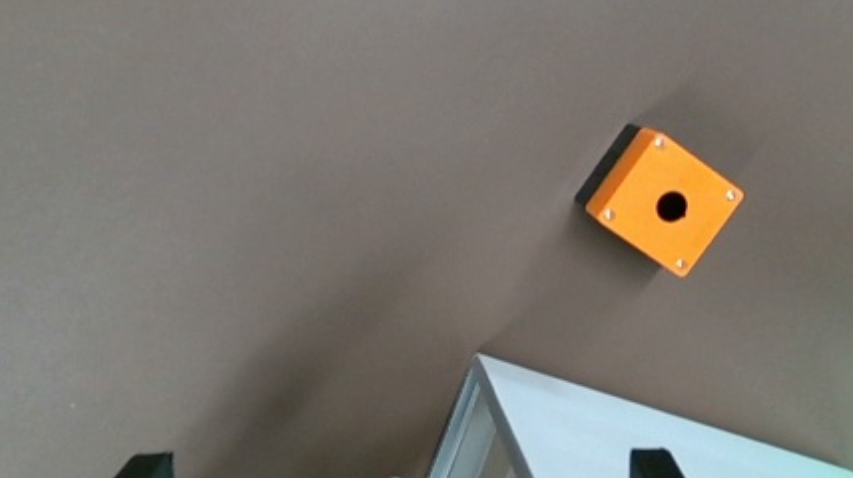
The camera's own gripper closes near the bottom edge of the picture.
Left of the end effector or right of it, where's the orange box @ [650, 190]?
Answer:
Right.
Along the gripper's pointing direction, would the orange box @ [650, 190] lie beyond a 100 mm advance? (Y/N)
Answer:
Y.
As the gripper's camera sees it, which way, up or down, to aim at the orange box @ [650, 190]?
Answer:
Up.
